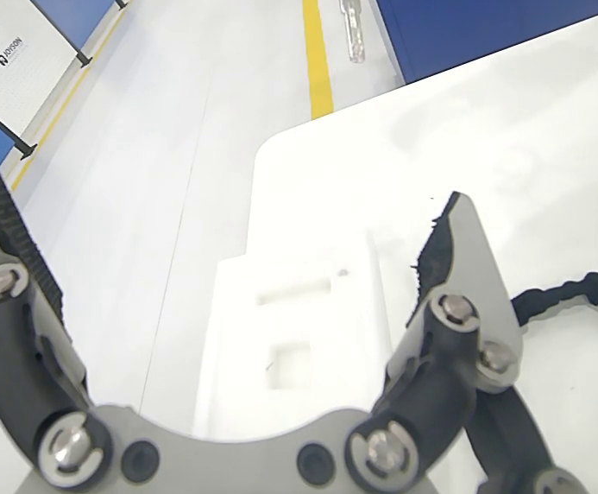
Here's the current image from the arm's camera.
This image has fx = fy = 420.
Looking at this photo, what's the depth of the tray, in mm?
494mm.
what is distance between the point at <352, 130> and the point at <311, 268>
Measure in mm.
264mm.
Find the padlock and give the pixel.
No padlock visible.
